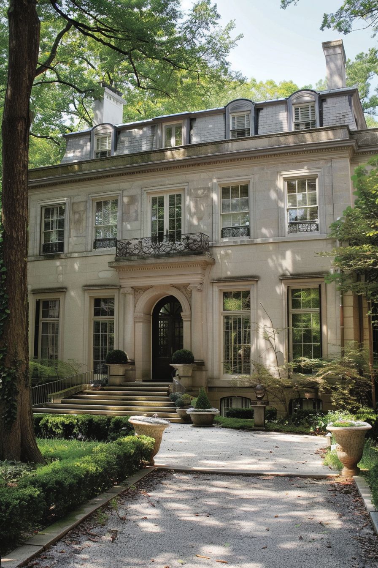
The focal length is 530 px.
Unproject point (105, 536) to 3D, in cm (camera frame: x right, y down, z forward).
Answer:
(-91, 274, 582)

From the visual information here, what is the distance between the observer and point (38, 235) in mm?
22688

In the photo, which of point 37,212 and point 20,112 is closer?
point 20,112

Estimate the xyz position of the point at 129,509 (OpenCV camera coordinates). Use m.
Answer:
(-0.75, 2.84, 6.76)

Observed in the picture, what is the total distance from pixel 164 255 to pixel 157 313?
112 inches

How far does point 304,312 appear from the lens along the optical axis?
59.4 ft

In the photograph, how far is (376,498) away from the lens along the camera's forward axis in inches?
234

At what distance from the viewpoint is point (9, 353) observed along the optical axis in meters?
8.17

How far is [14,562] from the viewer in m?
4.91

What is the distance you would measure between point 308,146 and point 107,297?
9.39 meters

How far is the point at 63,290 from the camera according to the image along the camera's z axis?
21609 mm

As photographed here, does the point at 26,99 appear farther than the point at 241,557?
Yes

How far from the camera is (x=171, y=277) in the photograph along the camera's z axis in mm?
19125

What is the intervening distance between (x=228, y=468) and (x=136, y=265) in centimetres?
1109

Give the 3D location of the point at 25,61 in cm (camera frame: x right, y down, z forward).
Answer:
(-270, -366, 882)

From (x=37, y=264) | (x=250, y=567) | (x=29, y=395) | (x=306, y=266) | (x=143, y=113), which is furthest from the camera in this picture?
(x=143, y=113)

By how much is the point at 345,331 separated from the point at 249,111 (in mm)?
8996

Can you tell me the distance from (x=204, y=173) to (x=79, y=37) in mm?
6972

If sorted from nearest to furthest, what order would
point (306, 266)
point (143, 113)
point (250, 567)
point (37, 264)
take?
point (250, 567), point (306, 266), point (37, 264), point (143, 113)

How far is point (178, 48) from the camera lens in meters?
14.5

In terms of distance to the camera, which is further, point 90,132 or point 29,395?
point 90,132

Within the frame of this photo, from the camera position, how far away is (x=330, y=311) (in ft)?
57.4

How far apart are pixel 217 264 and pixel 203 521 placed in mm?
13329
